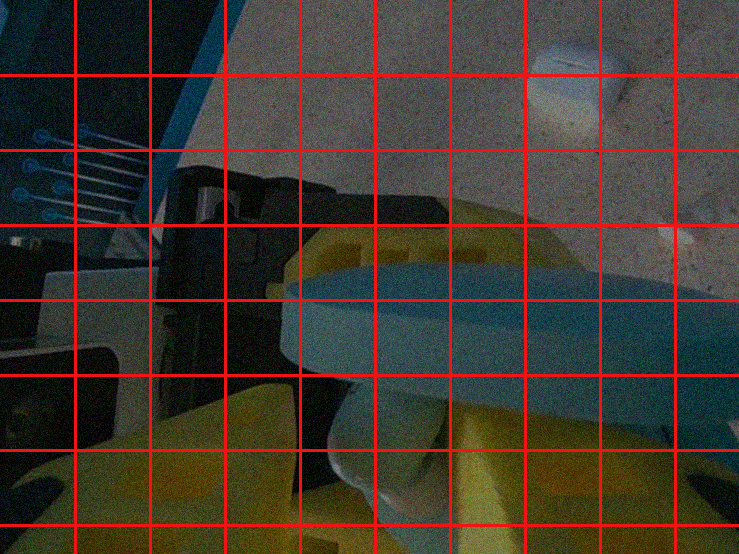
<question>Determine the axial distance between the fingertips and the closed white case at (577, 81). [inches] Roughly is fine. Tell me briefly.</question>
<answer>About 11in.</answer>
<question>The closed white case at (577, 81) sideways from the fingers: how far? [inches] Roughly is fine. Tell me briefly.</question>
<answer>Best guess: 5in to the right.</answer>
